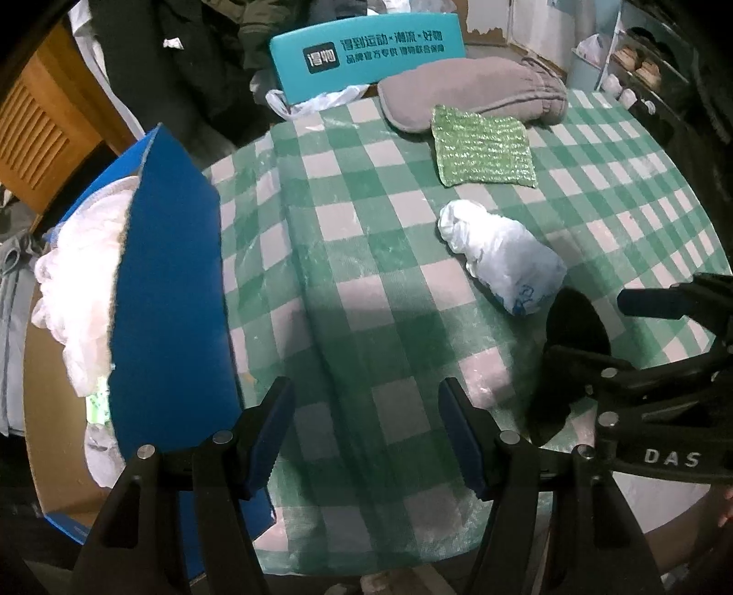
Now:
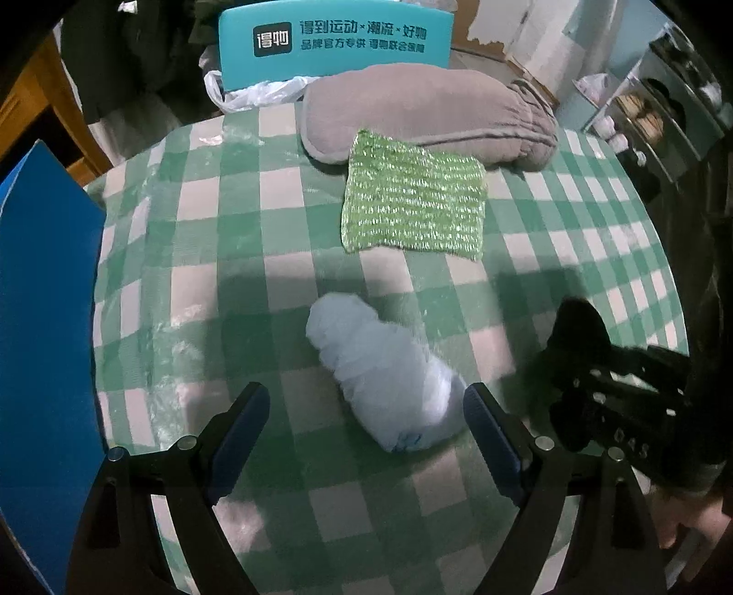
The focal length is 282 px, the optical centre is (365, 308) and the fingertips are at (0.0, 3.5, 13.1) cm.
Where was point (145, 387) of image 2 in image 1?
[304, 293]
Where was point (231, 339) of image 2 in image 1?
[377, 248]
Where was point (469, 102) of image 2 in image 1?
[499, 79]
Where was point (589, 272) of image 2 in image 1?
[621, 193]
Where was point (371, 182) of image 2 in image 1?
[451, 139]
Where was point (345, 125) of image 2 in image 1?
[418, 106]
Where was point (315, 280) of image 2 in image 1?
[429, 206]
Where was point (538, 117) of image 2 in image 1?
[547, 80]
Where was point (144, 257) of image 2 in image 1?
[284, 205]
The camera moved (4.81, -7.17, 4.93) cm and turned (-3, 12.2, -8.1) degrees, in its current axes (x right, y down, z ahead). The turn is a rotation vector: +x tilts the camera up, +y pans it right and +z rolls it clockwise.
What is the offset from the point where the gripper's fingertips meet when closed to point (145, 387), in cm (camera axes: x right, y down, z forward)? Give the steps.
Match in image 1: (304, 293)
Lens distortion: too large to triangulate
Depth by eye: about 12.0 cm
Right of the camera: about -12.6 cm
Down from the camera: about 4.6 cm
Offset = (right, down, depth) - fingertips = (-12.6, 4.6, 12.0) - (0.0, 3.5, 13.1) = (-12.6, 1.1, -1.1) cm
Between the fingers? no
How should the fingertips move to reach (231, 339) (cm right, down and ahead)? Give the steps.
Match in image 1: (377, 248)
Lens distortion: small
Without the rotation = (377, 248) rotated by (3, -12.2, 8.1) degrees = (326, 230)
Parallax in y = 230 - 339 = -109 px
Pixels from centre = 230 - 308 = -78 px
Depth = (focal length * move down - pixels from centre * move ahead) / parallax = (282 * (-7.17) - (-78) * 4.93) / (-109) = (-2021.94 - (-384.54)) / (-109) = -1637.4 / (-109) = 15.0 cm
Right of the camera: about -7.8 cm
Down from the camera: about 1.8 cm
Offset = (right, down, depth) - fingertips = (-7.8, 1.8, 15.0) - (0.0, 3.5, 13.1) = (-7.8, -1.7, 1.9) cm
Between the fingers? no
